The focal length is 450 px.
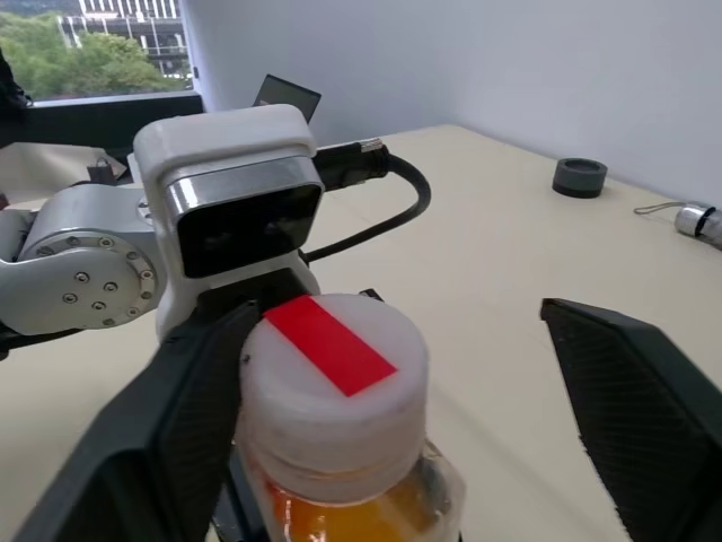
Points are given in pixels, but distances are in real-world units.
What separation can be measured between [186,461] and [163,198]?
7.6 centimetres

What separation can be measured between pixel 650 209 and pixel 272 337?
619mm

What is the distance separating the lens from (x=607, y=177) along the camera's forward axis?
0.659m

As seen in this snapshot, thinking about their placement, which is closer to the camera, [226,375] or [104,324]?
[226,375]

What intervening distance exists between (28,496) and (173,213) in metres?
0.233

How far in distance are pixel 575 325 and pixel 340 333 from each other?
4.9 cm

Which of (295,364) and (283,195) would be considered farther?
(283,195)

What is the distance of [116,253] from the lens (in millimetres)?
195

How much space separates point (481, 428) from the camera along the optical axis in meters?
0.281

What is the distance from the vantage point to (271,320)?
0.101 m

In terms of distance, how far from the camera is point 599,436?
8.0 centimetres

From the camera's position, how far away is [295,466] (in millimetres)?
88

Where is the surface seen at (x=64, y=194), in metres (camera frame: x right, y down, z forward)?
(-0.138, -0.037, 0.207)

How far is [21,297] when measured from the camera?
0.620 feet

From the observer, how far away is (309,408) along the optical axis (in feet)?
0.275

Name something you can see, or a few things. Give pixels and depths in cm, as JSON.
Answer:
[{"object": "red strip", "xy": [333, 346], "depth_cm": 9.6}]

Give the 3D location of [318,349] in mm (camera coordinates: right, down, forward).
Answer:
(-8, 16, 95)

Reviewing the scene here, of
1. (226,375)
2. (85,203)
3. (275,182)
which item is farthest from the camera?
(85,203)
